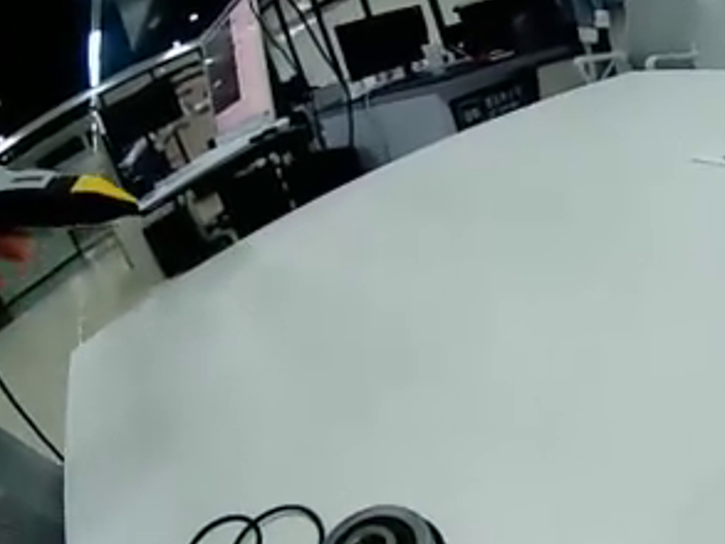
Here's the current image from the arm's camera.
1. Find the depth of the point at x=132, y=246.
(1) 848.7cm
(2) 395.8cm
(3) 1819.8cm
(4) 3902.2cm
(2)
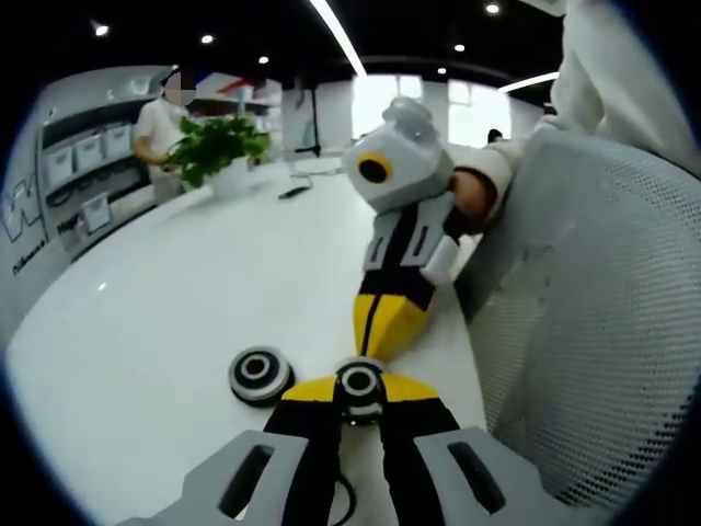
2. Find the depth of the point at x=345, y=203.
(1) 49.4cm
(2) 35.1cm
(1)
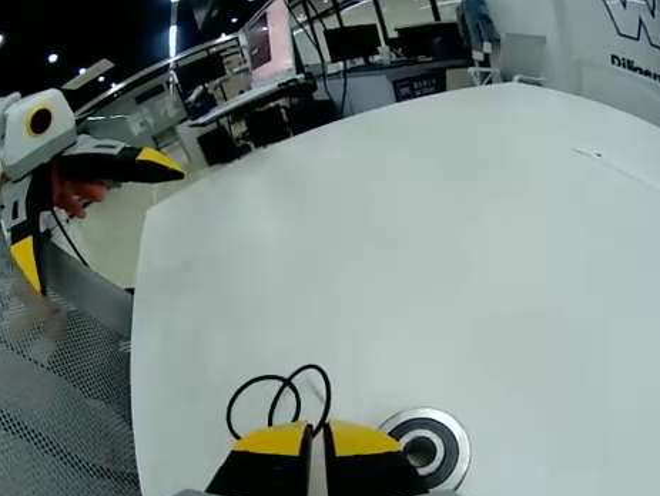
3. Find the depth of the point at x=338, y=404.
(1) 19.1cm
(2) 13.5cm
(2)
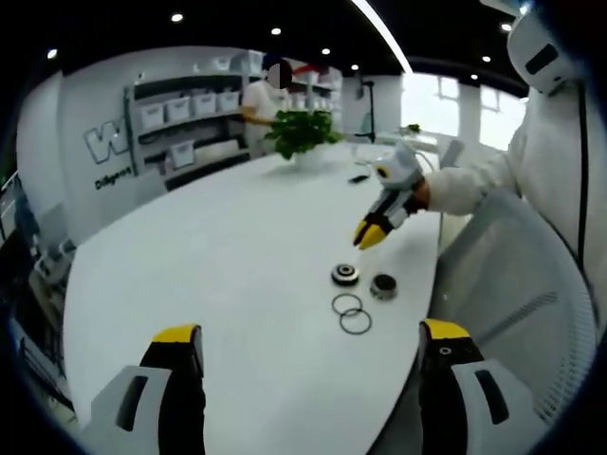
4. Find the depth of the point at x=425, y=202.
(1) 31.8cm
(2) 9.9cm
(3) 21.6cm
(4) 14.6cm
(1)
